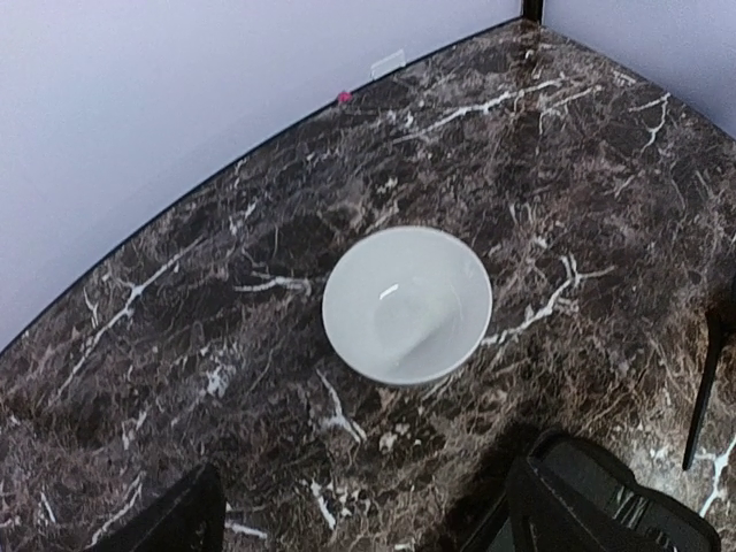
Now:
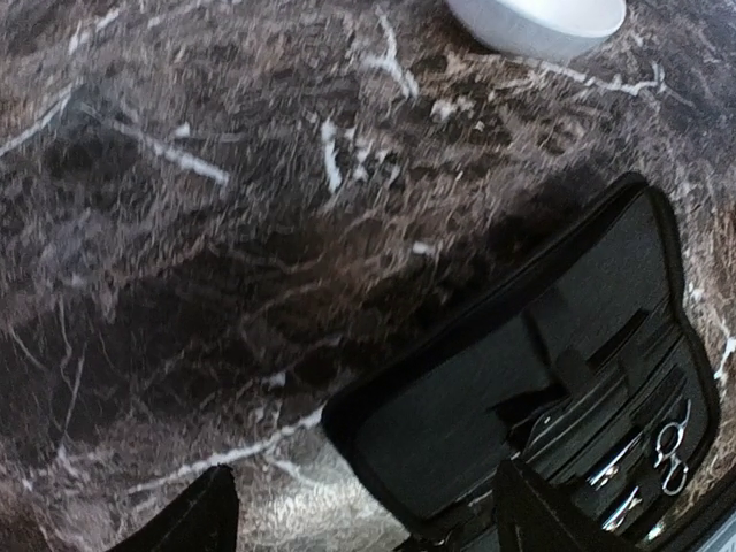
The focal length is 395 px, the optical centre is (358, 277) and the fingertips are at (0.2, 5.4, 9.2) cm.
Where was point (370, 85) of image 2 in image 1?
[332, 443]
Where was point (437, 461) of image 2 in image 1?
out of view
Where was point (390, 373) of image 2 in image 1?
out of view
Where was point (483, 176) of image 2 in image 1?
[430, 481]
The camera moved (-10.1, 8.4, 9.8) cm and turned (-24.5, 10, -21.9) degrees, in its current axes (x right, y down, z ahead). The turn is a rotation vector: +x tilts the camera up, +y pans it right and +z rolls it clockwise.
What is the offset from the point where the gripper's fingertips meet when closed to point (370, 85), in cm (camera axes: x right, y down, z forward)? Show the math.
In image 1: (332, 443)
Lens distortion: too large to triangulate
Estimated depth ≈ 20.2 cm
Right of the camera ≈ 0.7 cm
Down from the camera ≈ -10.7 cm
From the fingertips = (right, down, depth) - fingertips = (0.7, -10.7, 20.2) - (0.2, 5.4, 9.2) = (0.5, -16.1, 11.0) cm
Between the fingers? no
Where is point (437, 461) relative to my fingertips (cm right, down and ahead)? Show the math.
In image 1: out of view, so can't triangulate
Estimated depth ≈ 17.1 cm
Right of the camera ≈ 3.8 cm
Down from the camera ≈ 8.7 cm
From the fingertips = (right, down, depth) - fingertips = (3.8, 8.7, 17.1) - (0.2, 5.4, 9.2) = (3.6, 3.3, 7.9) cm
Between the fingers? no
